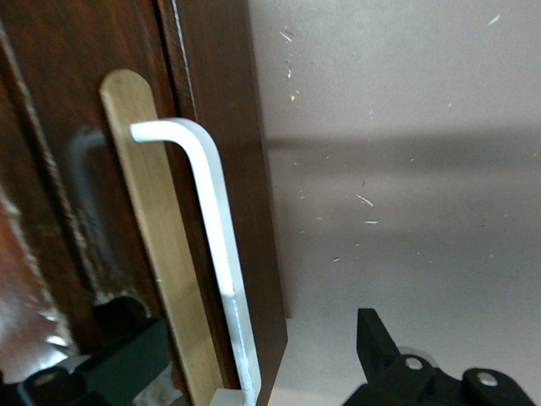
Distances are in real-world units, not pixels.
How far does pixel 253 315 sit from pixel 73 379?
6.03 inches

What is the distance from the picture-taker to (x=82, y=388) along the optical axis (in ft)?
0.327

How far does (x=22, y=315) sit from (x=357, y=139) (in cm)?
23.2

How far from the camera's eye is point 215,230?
0.137 meters

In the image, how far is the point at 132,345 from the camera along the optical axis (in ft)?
0.394

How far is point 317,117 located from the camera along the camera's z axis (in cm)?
26.1

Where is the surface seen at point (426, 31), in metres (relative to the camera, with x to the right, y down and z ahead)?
(0.104, -0.119, 0.221)

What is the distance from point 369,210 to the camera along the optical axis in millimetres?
280

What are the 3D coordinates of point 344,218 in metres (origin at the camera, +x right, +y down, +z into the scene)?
(0.063, 0.011, 0.289)

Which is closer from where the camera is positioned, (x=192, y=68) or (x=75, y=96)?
(x=75, y=96)

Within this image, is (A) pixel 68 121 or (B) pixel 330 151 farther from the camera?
(B) pixel 330 151

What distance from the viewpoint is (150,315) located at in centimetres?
14.4

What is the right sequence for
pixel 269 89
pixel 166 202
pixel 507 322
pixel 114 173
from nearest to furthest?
pixel 114 173 → pixel 166 202 → pixel 269 89 → pixel 507 322

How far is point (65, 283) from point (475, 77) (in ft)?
0.867

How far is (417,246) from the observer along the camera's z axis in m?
0.280

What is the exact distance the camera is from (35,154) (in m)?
0.100

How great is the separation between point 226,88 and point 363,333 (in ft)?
0.526

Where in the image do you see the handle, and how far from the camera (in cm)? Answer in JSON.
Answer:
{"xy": [215, 254], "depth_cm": 14.1}
